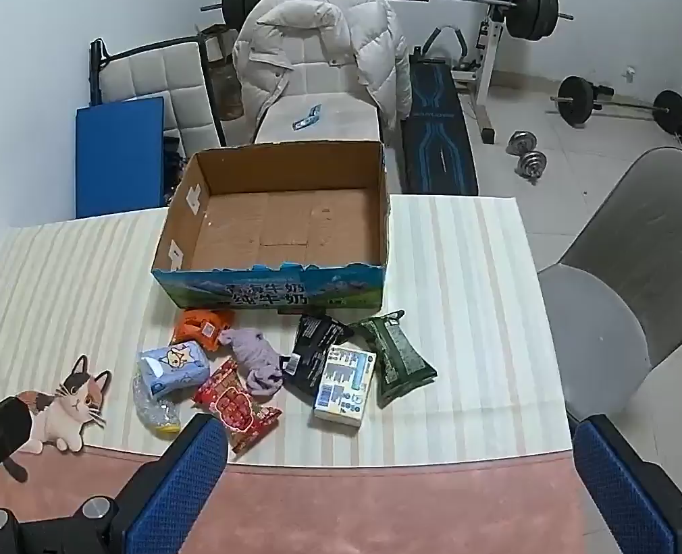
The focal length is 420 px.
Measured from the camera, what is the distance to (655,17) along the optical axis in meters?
1.56

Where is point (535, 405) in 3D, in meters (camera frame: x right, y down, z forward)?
(0.280, 0.188, 0.538)

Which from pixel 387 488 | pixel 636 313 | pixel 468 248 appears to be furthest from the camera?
pixel 636 313

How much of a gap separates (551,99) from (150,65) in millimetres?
2182

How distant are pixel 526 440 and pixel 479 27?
2.13 m

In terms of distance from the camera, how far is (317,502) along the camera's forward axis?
0.49 meters

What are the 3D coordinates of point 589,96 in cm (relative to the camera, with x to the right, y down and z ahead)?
(130.2, -100.8, 181.0)

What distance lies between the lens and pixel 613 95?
2.09 m

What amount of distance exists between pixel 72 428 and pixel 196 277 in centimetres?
34.6

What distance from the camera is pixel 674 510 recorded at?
2.20 inches

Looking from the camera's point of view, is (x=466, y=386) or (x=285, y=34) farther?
(x=285, y=34)

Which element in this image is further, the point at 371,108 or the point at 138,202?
the point at 371,108

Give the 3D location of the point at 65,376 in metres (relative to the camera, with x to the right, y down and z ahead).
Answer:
(-0.496, 0.165, 0.608)

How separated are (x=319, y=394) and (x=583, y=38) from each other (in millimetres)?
2463

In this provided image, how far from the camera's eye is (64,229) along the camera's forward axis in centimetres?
79.8

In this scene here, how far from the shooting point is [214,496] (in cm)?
49.8

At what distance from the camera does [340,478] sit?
19.94 inches

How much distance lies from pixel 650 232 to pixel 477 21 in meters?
1.65

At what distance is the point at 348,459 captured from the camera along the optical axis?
52.0cm

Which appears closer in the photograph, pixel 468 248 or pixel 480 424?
pixel 480 424

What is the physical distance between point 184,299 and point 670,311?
104.6cm

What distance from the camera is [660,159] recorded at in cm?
70.5

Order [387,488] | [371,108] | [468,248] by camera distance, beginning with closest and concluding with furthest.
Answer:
1. [387,488]
2. [468,248]
3. [371,108]
